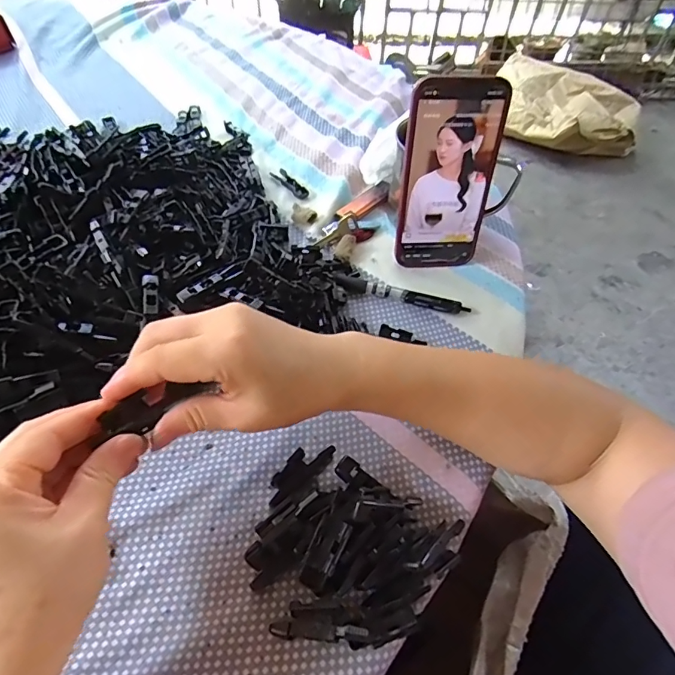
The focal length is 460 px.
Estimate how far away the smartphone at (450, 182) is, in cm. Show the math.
Edge pixels: (470, 75), (453, 266)
Real span across the line of sight ≈ 16.1 cm
Span in pixels = √((470 − 453)² + (266 − 75)²) = 192 px
Distance = focal length × real span ÷ span in pixels = 460 × 16.1 ÷ 192 = 38.6 cm
